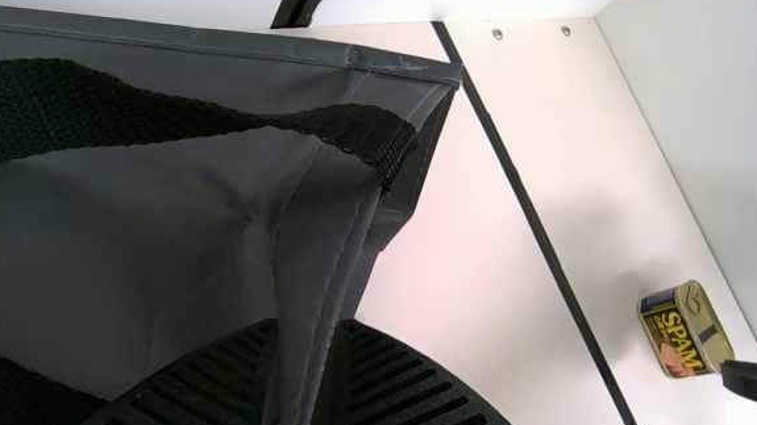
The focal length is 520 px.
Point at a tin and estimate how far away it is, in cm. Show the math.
Pixel: (681, 324)
Opposite edges: (665, 289), (704, 373)
Size in pixels = √((704 - 665)² + (373 - 289)²) = 93 px
True size ≈ 9.4 cm
Distance from the camera = focal length × true size / size in pixels = 520 × 9.4 / 93 = 52.6 cm
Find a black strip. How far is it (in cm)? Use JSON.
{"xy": [511, 173], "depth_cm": 54.5}
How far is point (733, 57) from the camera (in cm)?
59.9
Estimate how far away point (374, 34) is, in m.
0.509
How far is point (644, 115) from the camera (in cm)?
70.1
